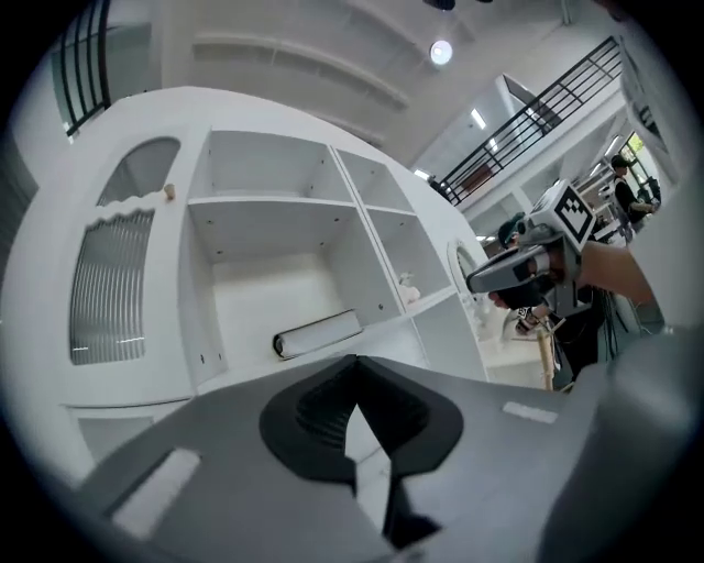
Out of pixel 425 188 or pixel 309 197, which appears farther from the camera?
pixel 425 188

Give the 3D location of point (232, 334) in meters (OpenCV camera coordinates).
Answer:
(-0.314, 0.142, 0.363)

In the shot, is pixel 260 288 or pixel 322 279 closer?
pixel 260 288

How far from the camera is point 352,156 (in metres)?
0.547

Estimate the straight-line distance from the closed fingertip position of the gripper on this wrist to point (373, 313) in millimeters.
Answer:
335

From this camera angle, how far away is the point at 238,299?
0.401 m

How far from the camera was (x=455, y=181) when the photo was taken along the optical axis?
3289 mm

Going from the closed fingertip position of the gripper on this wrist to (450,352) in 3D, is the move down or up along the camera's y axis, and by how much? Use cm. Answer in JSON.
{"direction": "down", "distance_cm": 22.7}

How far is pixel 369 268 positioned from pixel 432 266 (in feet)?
0.908

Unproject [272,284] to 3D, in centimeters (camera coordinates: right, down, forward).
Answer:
(-24.2, 1.2, 46.4)

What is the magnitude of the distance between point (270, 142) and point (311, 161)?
0.166m

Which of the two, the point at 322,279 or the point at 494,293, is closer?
the point at 494,293

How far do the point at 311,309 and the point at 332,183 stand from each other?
16.22 inches

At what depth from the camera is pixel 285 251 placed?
19.26 inches

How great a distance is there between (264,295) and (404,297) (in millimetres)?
381

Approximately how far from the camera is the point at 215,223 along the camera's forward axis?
27.7 cm

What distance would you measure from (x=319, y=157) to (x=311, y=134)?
638mm

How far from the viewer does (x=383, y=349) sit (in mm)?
568

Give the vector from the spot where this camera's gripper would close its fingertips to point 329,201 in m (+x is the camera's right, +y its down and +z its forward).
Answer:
(-0.066, -0.243, 0.267)

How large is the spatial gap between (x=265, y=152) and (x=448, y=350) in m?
0.959

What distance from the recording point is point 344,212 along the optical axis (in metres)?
0.424

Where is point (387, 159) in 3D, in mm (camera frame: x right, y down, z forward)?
(310, -1099, 1304)

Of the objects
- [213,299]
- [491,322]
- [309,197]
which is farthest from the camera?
[491,322]

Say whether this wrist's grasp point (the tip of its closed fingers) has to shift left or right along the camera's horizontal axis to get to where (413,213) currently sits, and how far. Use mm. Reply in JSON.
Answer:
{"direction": "right", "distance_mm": 208}

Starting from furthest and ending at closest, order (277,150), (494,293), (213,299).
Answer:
(277,150) → (213,299) → (494,293)

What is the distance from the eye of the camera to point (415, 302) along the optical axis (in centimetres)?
42.5

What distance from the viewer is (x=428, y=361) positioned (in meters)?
0.644
